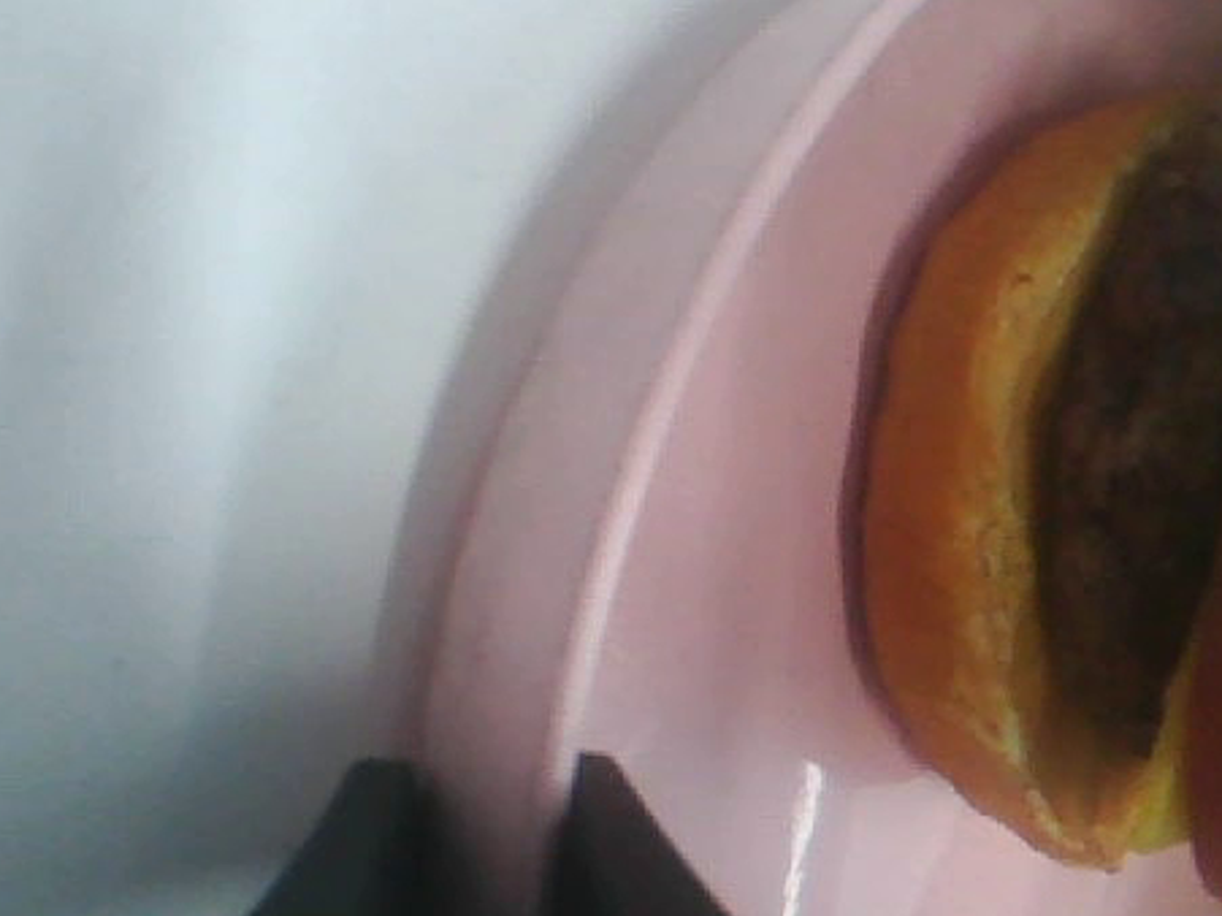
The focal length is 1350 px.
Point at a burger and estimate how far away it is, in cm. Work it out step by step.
Position in the image: (1106, 500)
Edges: (1101, 107), (1101, 865)
Size in pixels = 865 - 107 = 758 px
True size ~ 9.2 cm
Distance from the camera = focal length * true size / size in pixels = 1350 * 9.2 / 758 = 16.4 cm
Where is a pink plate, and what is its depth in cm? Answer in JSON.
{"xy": [648, 611], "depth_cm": 14.8}
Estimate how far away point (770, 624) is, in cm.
16.5
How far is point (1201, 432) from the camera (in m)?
0.150
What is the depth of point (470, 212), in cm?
13.1
